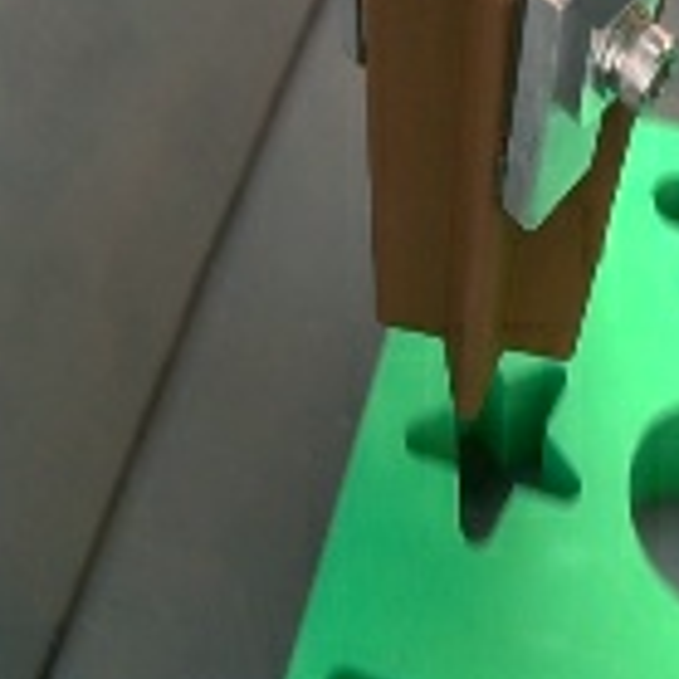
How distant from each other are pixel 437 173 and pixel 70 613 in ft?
0.682

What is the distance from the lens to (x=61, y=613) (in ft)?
0.961

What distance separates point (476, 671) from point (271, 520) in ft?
0.353

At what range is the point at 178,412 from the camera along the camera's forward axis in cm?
32.9

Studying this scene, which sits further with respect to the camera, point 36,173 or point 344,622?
point 36,173

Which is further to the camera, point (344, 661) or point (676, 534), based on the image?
point (676, 534)

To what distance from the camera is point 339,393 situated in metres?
0.321

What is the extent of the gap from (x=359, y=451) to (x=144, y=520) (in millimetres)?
103

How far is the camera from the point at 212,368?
0.336m

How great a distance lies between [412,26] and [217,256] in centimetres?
23.4

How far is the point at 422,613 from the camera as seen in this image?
22.7 centimetres

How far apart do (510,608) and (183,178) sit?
0.694 feet

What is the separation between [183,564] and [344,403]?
7.7 cm

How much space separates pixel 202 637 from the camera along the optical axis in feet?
0.939

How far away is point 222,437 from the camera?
321 millimetres

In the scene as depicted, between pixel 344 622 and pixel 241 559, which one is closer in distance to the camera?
pixel 344 622

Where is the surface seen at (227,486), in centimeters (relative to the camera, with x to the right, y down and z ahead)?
(-4.3, 4.3, 31.1)

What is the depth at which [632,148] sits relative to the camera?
290 millimetres

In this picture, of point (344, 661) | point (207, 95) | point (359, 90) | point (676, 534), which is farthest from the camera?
point (359, 90)

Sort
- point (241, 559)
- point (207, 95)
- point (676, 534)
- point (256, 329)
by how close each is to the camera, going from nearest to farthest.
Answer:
point (676, 534)
point (241, 559)
point (256, 329)
point (207, 95)

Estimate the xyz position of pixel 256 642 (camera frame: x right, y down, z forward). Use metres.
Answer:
(-0.029, 0.080, 0.283)

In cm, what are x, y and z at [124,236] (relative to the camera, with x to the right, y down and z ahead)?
(-9.0, -3.3, 33.1)

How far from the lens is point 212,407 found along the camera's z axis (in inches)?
12.89
